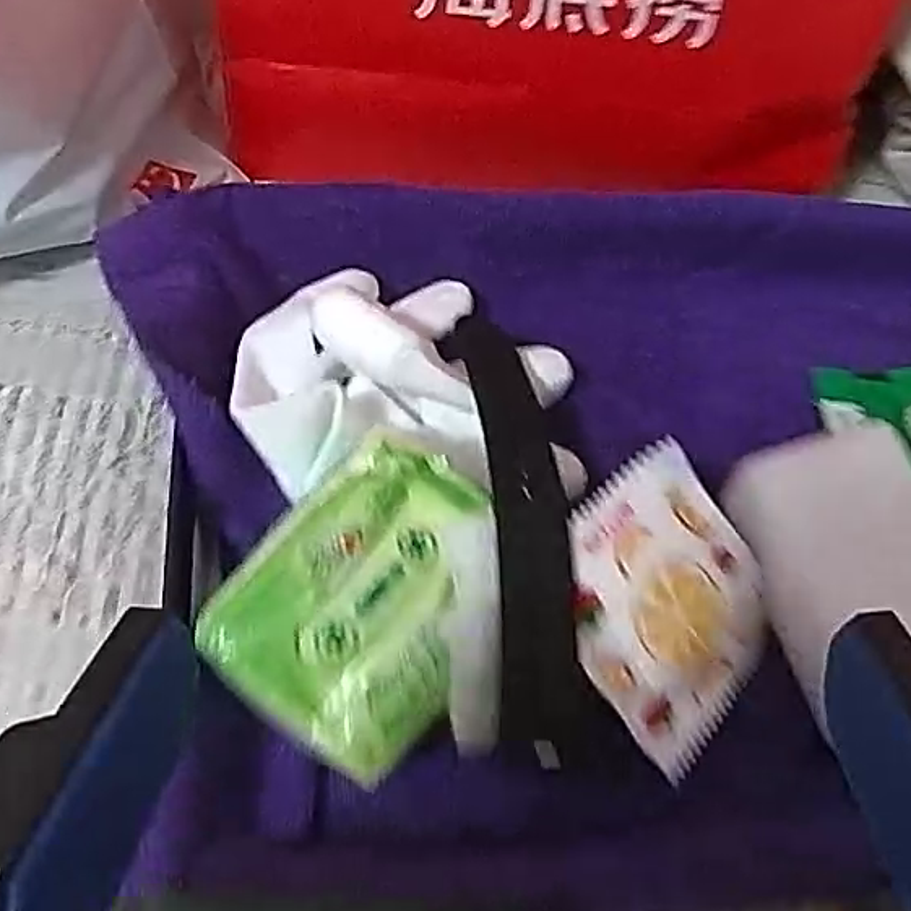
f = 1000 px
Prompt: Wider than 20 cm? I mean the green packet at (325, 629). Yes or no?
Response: no

